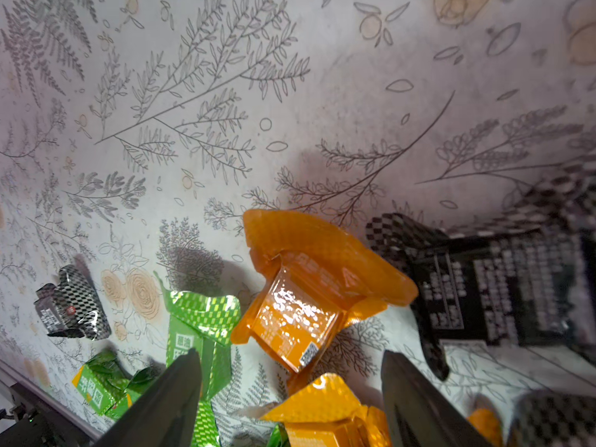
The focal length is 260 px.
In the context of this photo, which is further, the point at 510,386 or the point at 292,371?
the point at 292,371

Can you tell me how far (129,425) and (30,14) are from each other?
0.282 metres

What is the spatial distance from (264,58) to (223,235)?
88 mm

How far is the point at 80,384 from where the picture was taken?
22.4 cm

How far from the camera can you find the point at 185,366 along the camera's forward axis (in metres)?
0.089

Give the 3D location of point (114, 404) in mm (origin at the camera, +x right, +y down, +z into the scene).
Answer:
(-164, 151, 227)

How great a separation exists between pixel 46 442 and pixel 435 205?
1.639 ft

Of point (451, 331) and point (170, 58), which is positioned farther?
point (170, 58)

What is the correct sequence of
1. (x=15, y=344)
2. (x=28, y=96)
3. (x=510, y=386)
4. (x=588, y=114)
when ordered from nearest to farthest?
1. (x=588, y=114)
2. (x=510, y=386)
3. (x=28, y=96)
4. (x=15, y=344)

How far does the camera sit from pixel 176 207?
0.163m

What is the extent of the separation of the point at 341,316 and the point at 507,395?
0.223 feet

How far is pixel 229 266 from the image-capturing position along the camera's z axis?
0.506 feet

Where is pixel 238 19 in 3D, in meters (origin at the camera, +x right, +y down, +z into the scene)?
(-0.028, -0.089, 0.121)

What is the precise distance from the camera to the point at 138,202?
178 mm

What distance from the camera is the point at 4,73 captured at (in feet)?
0.727

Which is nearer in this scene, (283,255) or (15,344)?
(283,255)

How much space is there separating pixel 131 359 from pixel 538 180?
29.2 centimetres

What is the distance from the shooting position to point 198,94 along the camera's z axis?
13.9cm

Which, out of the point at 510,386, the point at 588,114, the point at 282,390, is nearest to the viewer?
the point at 588,114

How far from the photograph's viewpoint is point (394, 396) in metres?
0.095

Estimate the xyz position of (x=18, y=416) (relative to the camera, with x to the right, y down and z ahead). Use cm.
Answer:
(-39.6, 25.4, 35.3)

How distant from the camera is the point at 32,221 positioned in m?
0.254

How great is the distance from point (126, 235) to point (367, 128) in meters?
0.183
